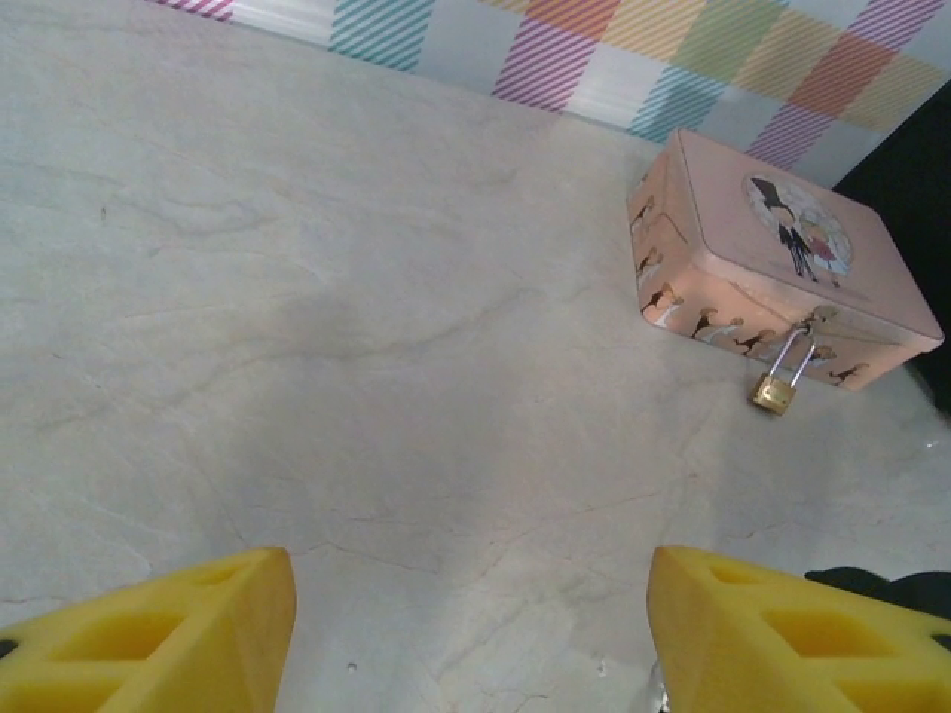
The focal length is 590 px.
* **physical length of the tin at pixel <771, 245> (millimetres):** 284
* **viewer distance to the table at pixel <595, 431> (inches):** 16.1
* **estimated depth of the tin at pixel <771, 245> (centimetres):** 46.8
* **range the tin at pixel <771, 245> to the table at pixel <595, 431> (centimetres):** 22.0
